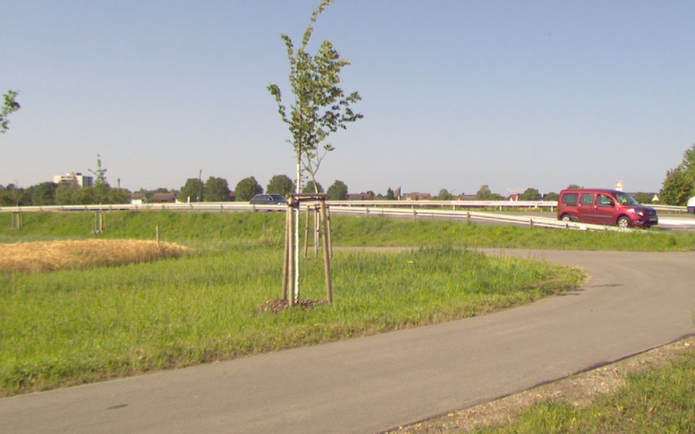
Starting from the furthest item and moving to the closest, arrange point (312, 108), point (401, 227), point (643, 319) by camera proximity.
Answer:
point (401, 227) > point (312, 108) > point (643, 319)

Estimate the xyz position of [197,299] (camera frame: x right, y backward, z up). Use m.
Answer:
(-2.67, -12.60, -1.41)

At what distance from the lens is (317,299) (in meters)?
11.7

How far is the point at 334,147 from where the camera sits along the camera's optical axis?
2123 centimetres

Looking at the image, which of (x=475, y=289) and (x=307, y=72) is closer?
(x=307, y=72)

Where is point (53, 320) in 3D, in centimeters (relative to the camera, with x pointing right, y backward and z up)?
(-443, -1076, -151)

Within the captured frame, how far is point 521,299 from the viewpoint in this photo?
39.3ft

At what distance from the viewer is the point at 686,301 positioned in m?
11.3

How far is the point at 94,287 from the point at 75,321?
5.44 m

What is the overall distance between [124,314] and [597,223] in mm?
22638

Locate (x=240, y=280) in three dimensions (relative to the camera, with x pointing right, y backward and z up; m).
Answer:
(-2.46, -16.37, -1.40)

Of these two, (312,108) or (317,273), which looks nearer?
(312,108)

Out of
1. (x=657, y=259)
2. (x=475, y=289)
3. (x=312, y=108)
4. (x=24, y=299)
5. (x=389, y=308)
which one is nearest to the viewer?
(x=389, y=308)

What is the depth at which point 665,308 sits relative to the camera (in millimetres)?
10578

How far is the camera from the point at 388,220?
38.6 m

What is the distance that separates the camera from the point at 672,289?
12842mm

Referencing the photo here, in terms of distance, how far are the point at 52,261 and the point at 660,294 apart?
1612 cm

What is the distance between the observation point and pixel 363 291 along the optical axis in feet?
41.0

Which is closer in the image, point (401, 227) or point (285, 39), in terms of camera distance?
point (285, 39)

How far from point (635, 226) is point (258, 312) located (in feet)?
69.8

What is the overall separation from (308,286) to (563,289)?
5184 mm

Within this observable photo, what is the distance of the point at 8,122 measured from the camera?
15.1 meters

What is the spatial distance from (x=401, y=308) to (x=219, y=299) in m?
3.78
